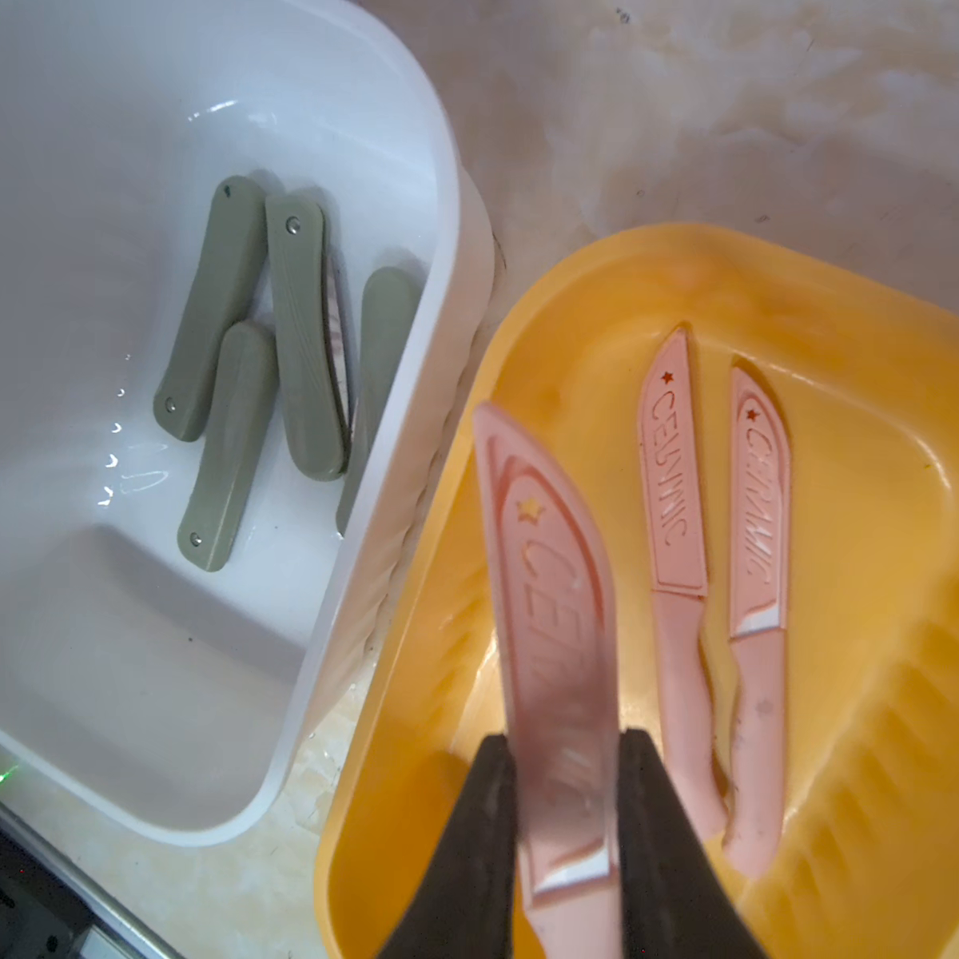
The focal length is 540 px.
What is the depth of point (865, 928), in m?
0.16
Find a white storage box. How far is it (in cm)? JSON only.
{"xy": [37, 249], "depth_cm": 19.2}
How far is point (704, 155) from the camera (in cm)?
18.1
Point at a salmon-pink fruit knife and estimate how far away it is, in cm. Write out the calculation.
Pixel: (549, 581)
Endpoints: (501, 685), (617, 673)
Apparent size = sqrt((617 - 501)^2 + (685 - 673)^2) = 117 px
True size: about 2.0 cm
Depth = focal length * true size / apparent size = 540 * 2.0 / 117 = 9.2 cm
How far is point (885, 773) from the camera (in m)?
0.17
